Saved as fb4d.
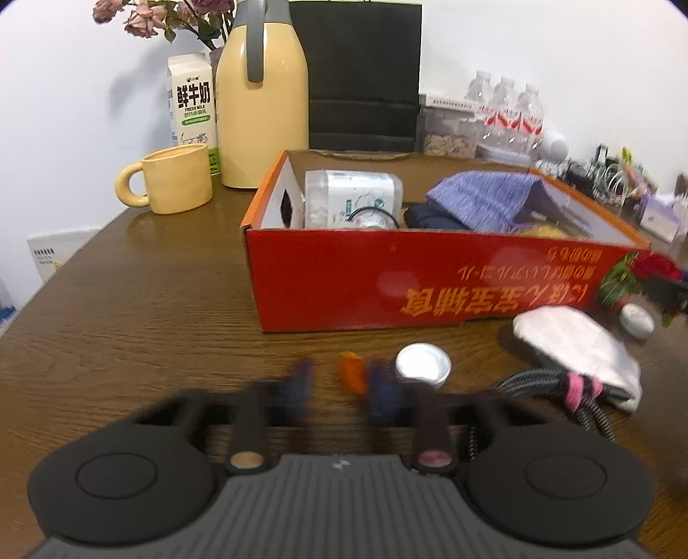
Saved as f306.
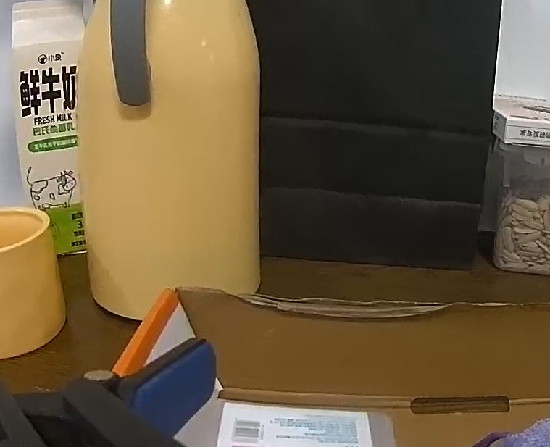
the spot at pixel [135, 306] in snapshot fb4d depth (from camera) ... 22 centimetres.
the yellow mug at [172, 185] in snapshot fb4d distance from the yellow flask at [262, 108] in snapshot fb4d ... 16 centimetres.
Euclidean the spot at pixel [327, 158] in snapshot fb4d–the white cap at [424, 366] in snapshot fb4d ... 27 centimetres.
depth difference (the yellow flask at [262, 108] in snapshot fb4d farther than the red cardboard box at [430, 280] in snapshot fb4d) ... 19 centimetres.
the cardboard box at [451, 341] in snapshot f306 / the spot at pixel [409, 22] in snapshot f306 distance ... 28 centimetres.
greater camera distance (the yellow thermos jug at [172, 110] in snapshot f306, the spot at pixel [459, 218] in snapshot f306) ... The spot at pixel [459, 218] in snapshot f306.
